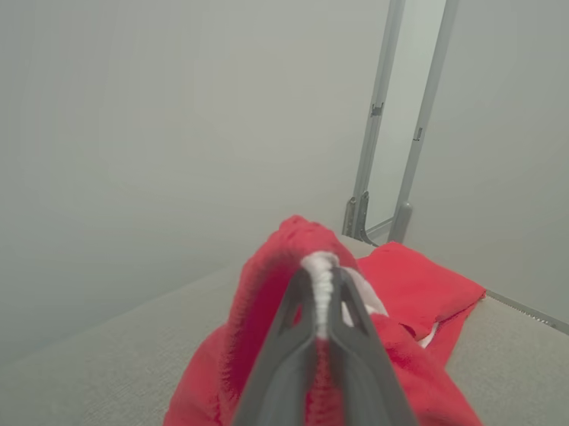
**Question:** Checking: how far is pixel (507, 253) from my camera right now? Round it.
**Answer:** approx. 92 cm

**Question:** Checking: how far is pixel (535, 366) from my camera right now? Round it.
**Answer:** approx. 36 cm

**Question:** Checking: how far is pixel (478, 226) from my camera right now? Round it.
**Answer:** approx. 99 cm

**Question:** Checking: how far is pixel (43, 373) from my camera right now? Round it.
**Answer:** approx. 30 cm

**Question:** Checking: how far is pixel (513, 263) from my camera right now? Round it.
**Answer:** approx. 90 cm

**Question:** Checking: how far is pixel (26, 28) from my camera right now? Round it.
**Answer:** approx. 43 cm

